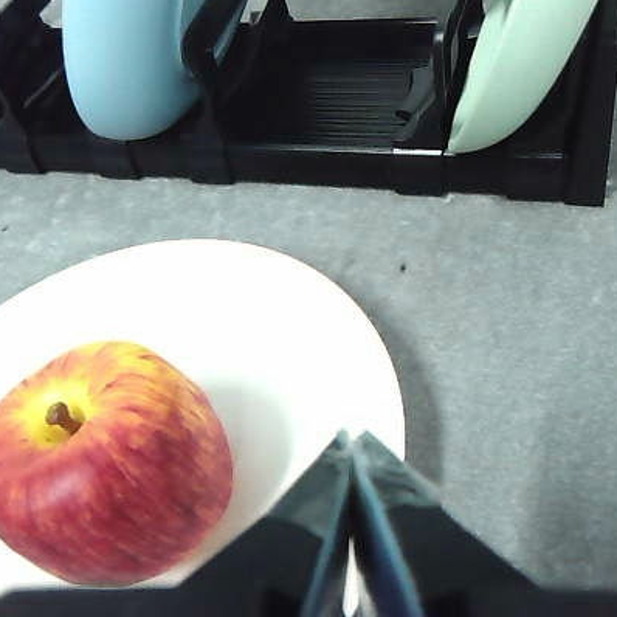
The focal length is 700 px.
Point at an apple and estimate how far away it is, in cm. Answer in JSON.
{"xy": [101, 470], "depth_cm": 19.1}
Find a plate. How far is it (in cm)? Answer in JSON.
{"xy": [290, 365], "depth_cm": 27.3}
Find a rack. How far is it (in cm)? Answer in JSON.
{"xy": [343, 103], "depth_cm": 36.9}
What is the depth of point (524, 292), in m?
0.281
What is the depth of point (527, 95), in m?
0.245
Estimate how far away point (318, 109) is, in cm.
37.0
